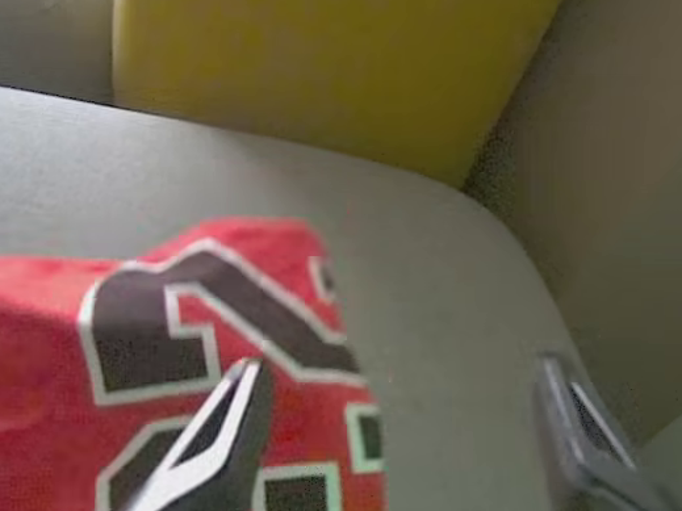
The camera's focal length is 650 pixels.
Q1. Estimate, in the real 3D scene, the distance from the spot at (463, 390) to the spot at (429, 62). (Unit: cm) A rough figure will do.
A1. about 22 cm

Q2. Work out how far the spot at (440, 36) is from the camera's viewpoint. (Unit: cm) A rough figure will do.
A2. about 41 cm

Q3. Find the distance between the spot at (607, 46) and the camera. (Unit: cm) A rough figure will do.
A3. about 39 cm

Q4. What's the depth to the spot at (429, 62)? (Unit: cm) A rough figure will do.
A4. about 42 cm

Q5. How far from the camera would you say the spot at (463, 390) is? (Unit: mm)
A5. about 322 mm

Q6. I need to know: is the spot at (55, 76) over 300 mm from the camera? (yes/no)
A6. yes

